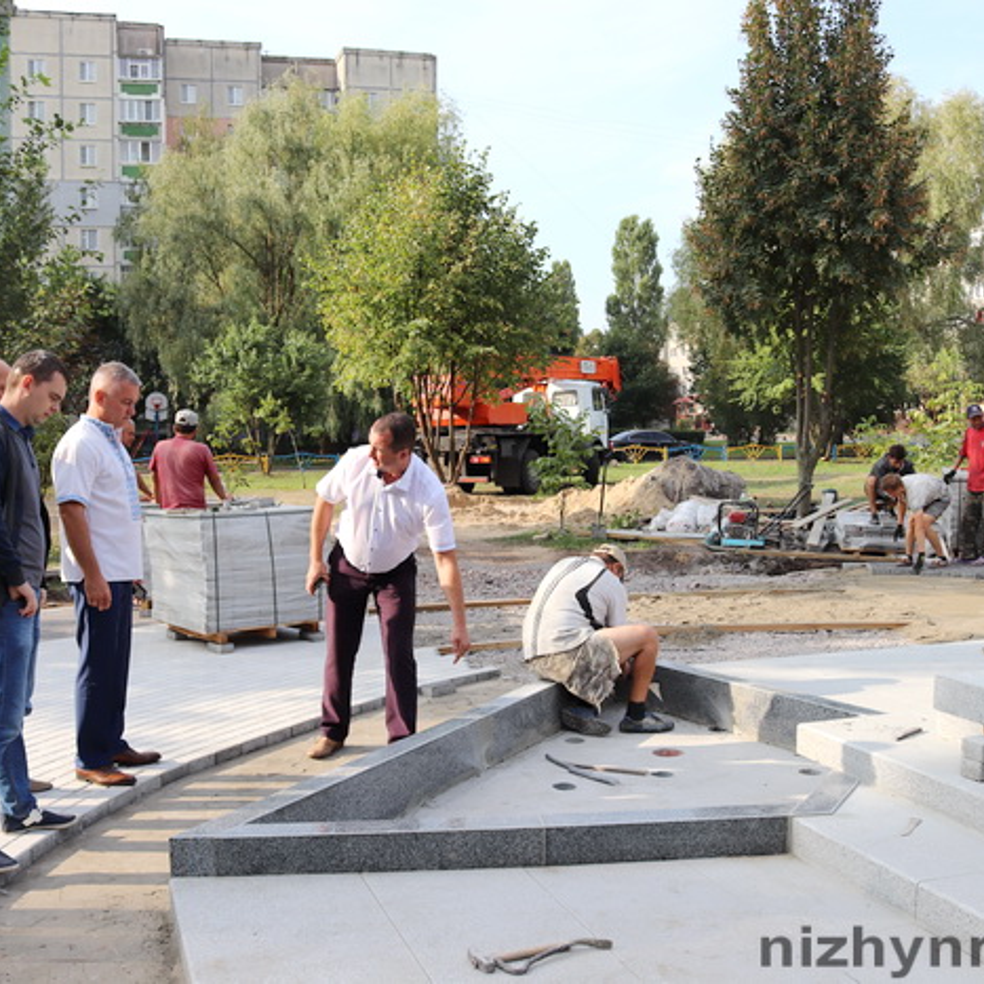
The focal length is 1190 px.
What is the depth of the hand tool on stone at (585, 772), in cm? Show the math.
Opposite edges: (544, 758), (616, 784)
True size ≈ 37.3 cm
Apparent size = √((616 − 544)² + (784 − 758)²) = 77 px
Distance = focal length × true size ÷ apparent size = 1190 × 37.3 ÷ 77 = 576.5 cm
